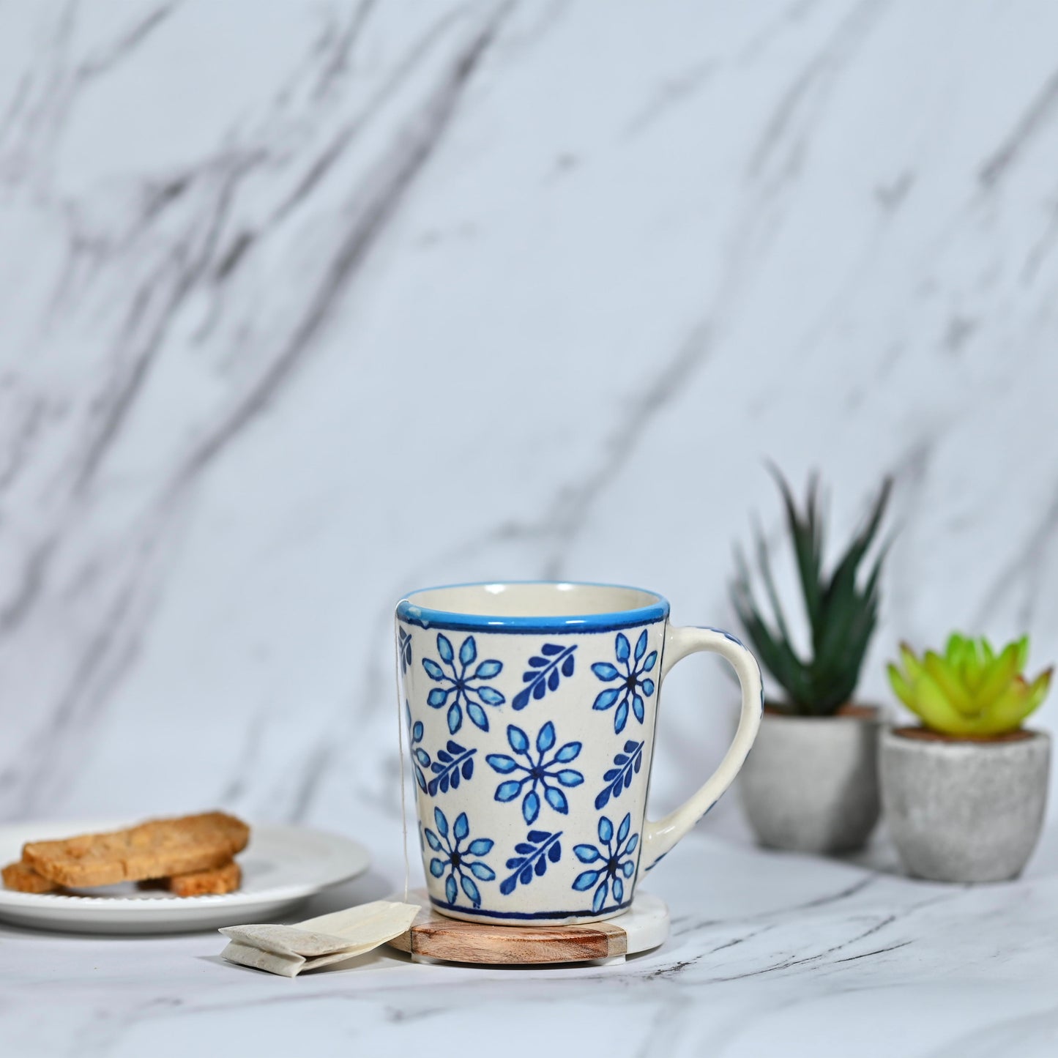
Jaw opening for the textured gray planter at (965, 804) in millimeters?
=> 62 mm
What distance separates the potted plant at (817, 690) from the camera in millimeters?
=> 954 mm
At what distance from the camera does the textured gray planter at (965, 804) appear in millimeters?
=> 882 mm
